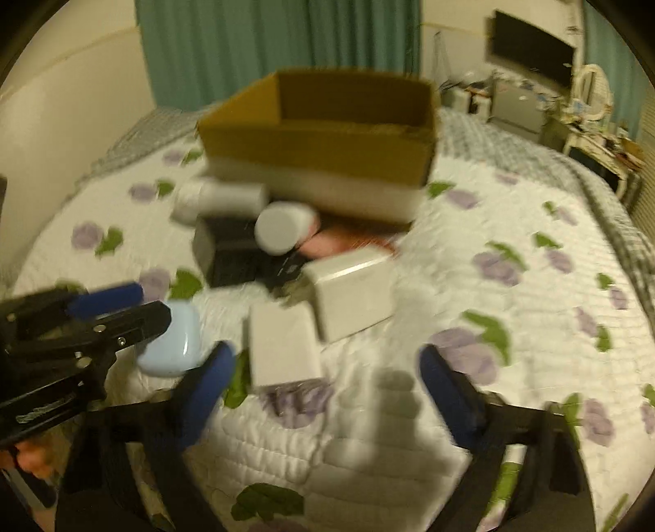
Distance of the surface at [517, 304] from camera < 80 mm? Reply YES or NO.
NO.

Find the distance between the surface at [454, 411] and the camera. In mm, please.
74 mm.

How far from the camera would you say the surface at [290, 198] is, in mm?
229 mm.

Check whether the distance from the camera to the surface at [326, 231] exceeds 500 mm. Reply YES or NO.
NO.

